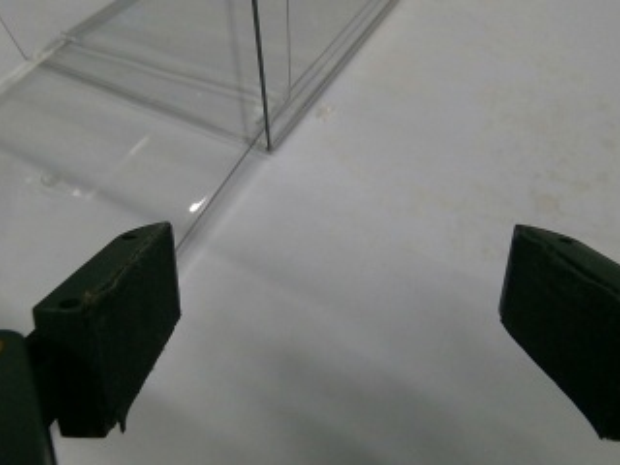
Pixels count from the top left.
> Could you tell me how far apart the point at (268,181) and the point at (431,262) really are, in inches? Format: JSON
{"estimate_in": 2.9}
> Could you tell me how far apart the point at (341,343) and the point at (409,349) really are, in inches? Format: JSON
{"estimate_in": 0.9}
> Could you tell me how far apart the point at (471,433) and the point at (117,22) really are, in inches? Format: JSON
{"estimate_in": 10.8}
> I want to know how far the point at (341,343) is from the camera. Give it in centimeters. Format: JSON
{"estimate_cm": 13.9}
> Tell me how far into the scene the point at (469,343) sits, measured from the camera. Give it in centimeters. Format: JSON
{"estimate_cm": 13.9}
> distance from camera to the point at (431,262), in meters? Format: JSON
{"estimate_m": 0.156}
